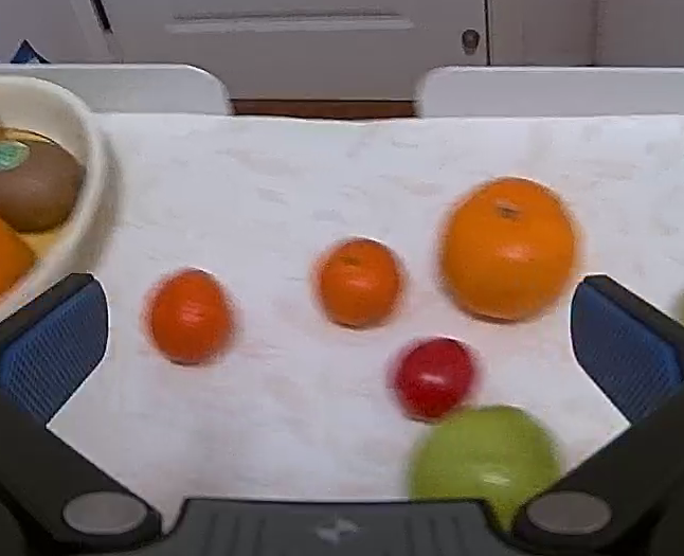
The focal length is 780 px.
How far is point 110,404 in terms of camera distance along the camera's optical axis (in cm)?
32.5

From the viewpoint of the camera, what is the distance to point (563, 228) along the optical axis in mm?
303

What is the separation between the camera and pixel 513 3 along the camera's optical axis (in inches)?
50.98

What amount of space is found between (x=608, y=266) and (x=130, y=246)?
0.734ft

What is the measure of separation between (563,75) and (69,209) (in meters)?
0.250

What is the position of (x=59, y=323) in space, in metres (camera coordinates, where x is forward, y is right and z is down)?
(0.113, -0.042, 0.008)

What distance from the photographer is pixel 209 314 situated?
31.5 cm

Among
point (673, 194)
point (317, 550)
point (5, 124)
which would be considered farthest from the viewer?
point (5, 124)

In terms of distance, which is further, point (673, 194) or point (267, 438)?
point (673, 194)

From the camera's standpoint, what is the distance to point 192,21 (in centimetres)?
146.3

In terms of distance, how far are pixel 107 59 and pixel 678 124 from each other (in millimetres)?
1416

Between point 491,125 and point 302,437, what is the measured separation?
18.5cm

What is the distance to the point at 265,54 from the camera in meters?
1.498

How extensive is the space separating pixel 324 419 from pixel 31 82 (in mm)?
261

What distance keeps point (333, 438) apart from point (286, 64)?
51.27 inches

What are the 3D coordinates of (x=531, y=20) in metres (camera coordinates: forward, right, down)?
(1.326, 0.341, -0.450)

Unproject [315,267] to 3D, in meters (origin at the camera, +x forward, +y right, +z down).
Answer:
(0.357, -0.012, -0.005)

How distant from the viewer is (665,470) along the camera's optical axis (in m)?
0.067

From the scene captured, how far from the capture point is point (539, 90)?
0.370m

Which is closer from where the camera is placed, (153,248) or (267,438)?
(267,438)

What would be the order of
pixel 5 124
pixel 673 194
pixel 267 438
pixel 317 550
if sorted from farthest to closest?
pixel 5 124, pixel 673 194, pixel 267 438, pixel 317 550

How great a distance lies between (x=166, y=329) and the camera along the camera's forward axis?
0.317m

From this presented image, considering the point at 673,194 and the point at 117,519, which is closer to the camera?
the point at 117,519
